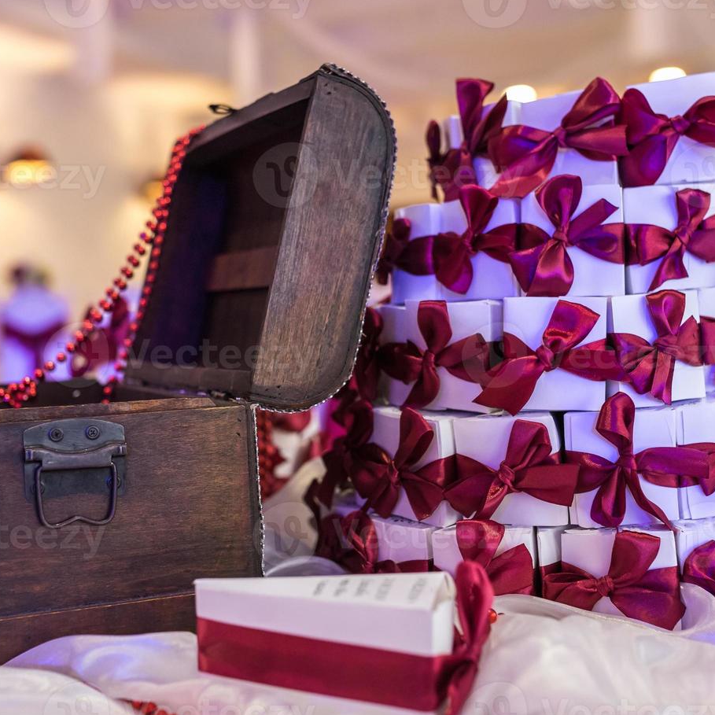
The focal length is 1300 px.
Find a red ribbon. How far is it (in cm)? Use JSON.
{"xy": [359, 659], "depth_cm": 53.5}
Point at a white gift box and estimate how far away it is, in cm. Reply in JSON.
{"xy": [325, 621], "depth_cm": 53.9}
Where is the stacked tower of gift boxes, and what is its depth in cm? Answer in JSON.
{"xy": [591, 369], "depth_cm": 64.8}
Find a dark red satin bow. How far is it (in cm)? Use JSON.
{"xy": [468, 635], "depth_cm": 55.9}
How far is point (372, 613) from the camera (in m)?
0.53
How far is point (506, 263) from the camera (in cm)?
67.7
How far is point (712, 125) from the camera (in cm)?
65.1
